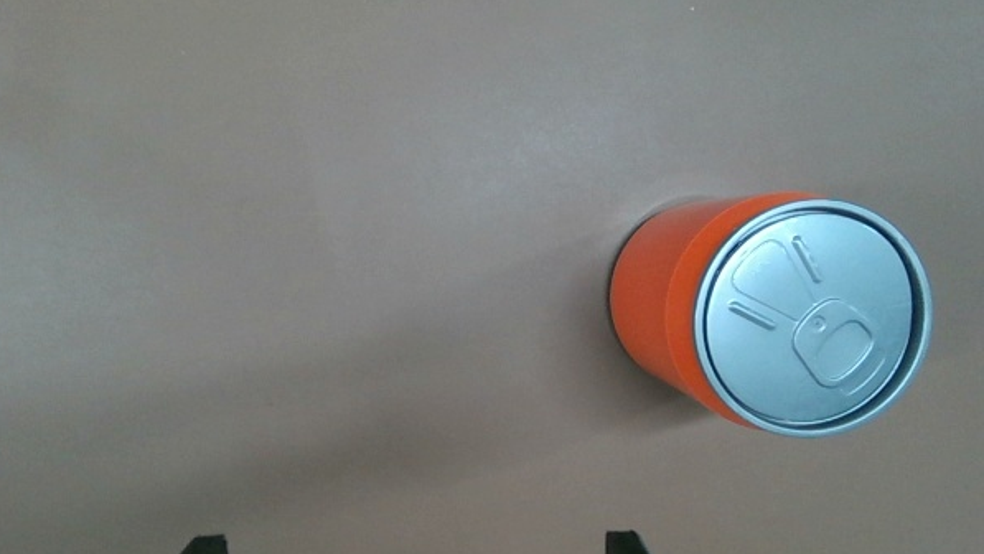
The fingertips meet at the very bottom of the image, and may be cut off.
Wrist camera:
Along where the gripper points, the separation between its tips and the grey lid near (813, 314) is 0.275 m.
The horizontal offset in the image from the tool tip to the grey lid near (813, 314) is 0.256 m to the right.
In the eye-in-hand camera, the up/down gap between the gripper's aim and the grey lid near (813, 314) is 0.025 m up.
